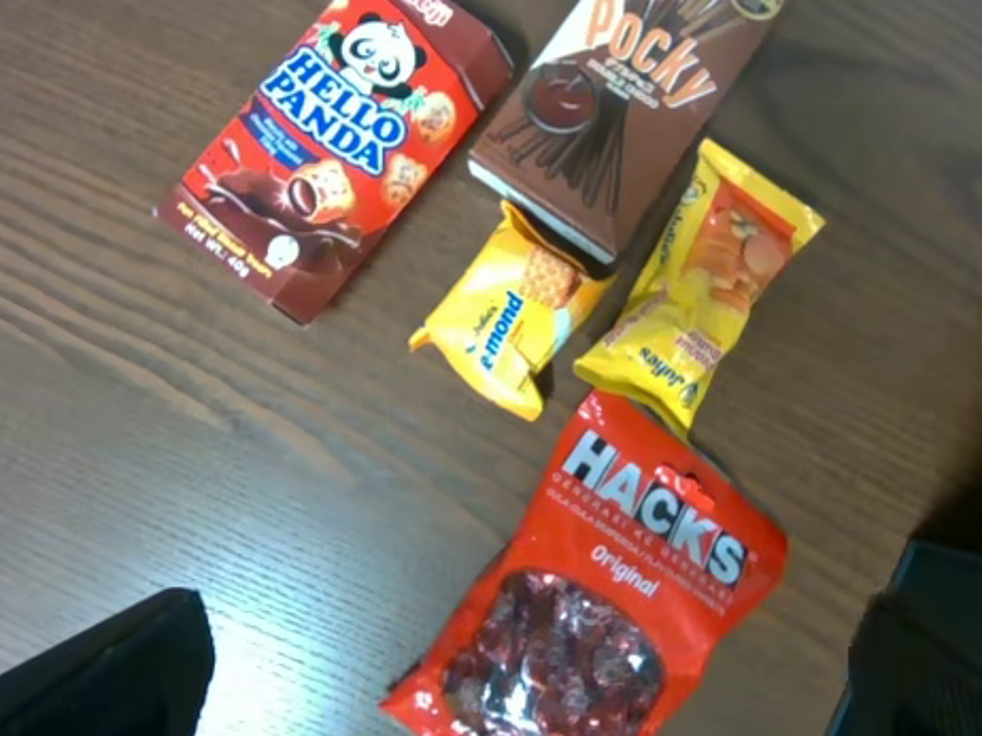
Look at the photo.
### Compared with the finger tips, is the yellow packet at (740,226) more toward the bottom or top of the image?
top

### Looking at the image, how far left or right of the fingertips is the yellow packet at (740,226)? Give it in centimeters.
right: 9.0 cm

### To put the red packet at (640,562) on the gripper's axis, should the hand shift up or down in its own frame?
down

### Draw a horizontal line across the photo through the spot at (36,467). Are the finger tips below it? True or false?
true

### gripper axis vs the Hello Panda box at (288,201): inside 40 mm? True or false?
false

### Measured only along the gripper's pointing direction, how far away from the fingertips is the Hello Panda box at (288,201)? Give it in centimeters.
19.9 cm

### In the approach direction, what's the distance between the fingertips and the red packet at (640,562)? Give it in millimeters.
148 mm

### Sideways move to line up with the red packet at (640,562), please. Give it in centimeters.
right: 4.7 cm

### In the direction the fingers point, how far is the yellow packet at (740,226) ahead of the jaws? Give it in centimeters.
21.8 cm

